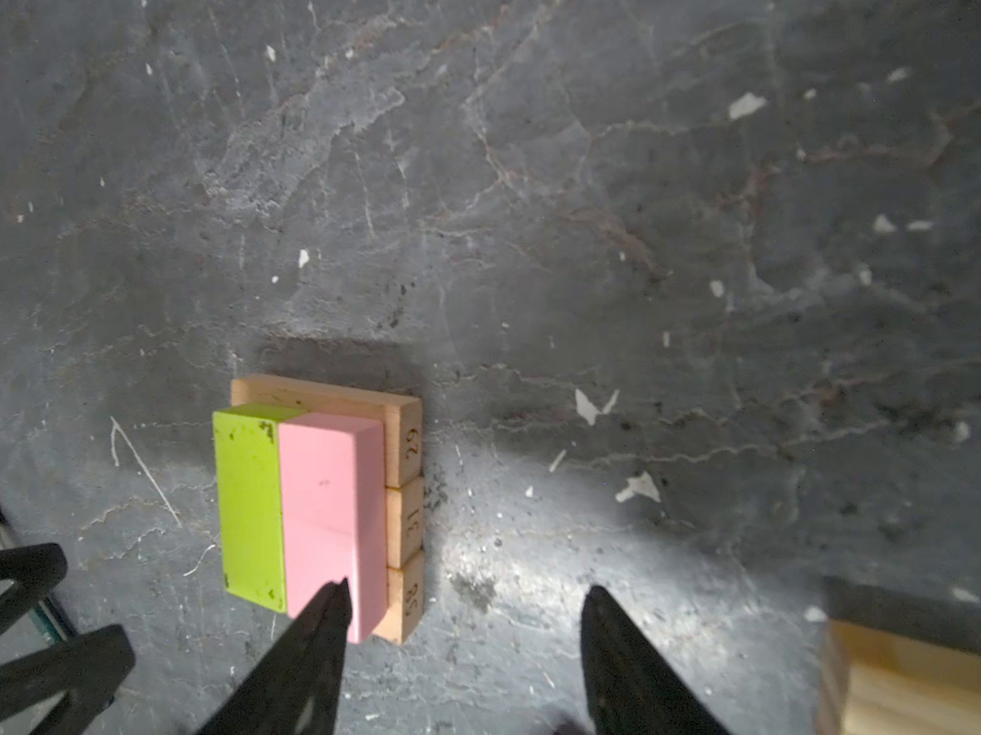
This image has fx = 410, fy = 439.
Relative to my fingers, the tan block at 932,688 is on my right.
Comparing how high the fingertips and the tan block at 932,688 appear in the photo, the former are higher.
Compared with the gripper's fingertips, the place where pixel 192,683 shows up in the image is lower.
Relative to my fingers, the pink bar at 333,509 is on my left.
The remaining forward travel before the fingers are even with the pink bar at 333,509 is 0.029 metres.
